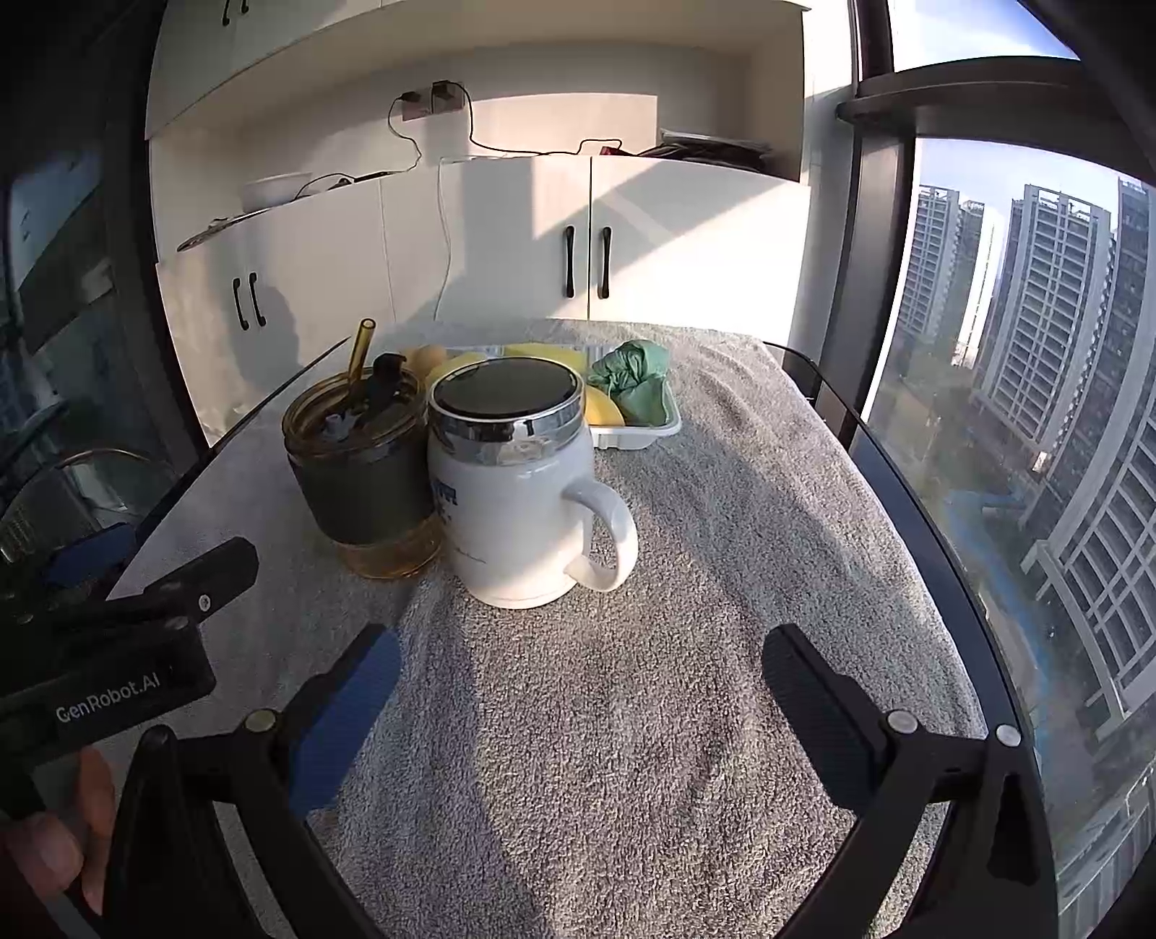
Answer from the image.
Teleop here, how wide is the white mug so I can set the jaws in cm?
About 7.9 cm, judging by the image.
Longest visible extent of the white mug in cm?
Probably 13.4 cm.
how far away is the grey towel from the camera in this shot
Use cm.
Looks like 17.7 cm.
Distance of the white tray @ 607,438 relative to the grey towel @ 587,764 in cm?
roughly 25.0 cm
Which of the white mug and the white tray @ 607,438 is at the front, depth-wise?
The white mug is in front.
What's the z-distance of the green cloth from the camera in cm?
Approximately 39.5 cm.
